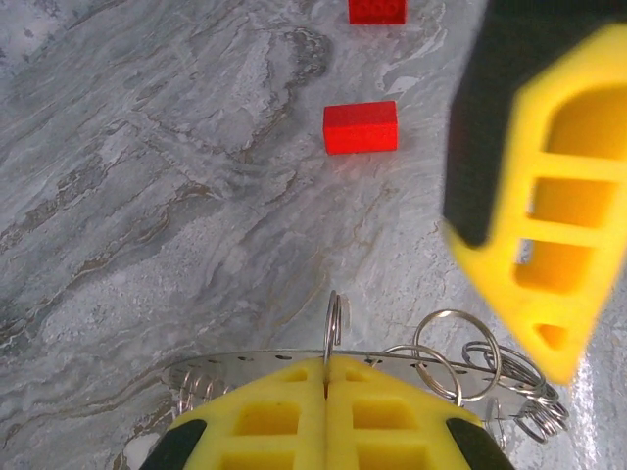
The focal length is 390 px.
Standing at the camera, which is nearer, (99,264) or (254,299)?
(254,299)

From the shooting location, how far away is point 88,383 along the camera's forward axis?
25.1cm

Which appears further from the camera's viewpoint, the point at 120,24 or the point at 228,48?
the point at 120,24

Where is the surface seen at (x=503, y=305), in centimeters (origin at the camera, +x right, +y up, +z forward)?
(3.3, -1.3, 6.8)

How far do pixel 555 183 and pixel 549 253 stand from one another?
0.012 metres

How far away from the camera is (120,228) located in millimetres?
323

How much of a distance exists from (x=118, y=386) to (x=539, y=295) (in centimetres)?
26.3

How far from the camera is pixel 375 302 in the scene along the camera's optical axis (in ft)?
0.831

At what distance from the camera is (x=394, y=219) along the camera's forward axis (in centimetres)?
28.6

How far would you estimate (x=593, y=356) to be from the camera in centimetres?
21.5

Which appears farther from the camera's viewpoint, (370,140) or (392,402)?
(370,140)

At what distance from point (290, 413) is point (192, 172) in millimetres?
309

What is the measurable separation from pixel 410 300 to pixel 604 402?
0.114 m

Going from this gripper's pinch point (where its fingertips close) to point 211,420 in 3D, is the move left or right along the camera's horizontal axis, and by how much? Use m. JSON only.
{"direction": "left", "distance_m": 0.019}

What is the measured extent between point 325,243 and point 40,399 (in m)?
0.217

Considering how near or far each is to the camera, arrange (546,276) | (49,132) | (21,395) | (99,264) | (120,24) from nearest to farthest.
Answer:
(546,276), (21,395), (99,264), (49,132), (120,24)

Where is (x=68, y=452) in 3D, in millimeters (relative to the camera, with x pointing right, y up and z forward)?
(-151, -131, 229)

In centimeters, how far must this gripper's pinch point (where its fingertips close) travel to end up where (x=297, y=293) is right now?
17.3

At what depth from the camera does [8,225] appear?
0.345 meters

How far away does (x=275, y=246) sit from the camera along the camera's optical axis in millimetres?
289

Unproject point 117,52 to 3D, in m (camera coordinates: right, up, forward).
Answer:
(-0.260, 0.237, 0.492)

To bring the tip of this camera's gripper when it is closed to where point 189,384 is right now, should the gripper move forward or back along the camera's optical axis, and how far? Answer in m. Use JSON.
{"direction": "forward", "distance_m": 0.147}

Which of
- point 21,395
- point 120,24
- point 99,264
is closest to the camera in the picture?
point 21,395

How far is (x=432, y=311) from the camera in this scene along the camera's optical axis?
0.799 feet

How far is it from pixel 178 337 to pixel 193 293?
0.107 ft

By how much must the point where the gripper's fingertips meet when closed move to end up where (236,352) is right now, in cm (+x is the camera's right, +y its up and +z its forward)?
(-5.4, -4.0, 15.5)

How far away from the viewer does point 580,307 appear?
0.064 metres
